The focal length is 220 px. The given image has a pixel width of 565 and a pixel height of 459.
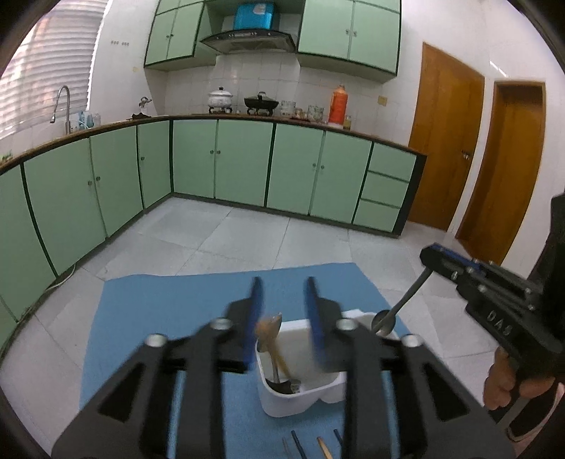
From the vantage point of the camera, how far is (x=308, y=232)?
1.676 metres

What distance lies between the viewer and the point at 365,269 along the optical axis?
135.8cm

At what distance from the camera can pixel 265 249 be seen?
1409mm

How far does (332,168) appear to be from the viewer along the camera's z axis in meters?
1.570

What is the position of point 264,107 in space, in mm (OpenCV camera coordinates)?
(-171, -1060, 1626)

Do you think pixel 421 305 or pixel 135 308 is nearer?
pixel 135 308

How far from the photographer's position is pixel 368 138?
1405mm

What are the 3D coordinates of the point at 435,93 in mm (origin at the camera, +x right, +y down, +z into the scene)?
(1551, -1429, 1478)

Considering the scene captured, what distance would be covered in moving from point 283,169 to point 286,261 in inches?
29.04

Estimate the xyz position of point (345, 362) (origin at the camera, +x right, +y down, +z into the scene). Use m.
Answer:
(0.023, 0.048, 0.068)

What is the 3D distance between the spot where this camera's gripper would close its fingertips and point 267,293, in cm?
28.7

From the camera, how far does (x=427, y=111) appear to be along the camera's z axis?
5.264 feet

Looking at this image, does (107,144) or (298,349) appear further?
(107,144)

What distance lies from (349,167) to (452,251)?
5.028ft

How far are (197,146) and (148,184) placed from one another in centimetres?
52.6

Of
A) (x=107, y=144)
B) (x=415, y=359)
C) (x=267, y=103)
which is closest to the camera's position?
(x=415, y=359)

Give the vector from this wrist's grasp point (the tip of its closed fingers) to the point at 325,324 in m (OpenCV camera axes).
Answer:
(0.018, 0.004, -0.045)

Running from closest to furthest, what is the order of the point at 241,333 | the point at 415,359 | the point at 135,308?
the point at 415,359
the point at 241,333
the point at 135,308

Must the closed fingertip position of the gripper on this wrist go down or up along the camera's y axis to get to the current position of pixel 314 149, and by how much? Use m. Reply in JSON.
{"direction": "up", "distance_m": 0.652}

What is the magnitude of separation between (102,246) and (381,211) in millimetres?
2154

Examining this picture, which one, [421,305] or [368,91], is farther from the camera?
[368,91]

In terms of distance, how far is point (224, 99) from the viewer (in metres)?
1.618

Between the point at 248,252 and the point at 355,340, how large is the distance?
1.308 m

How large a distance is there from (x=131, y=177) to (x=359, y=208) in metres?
1.800

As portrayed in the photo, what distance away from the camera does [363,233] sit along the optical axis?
1.777m

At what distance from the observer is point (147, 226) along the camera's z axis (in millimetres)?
1438

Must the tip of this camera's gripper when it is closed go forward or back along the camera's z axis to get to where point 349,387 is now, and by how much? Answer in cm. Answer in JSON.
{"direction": "back", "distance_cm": 7.6}
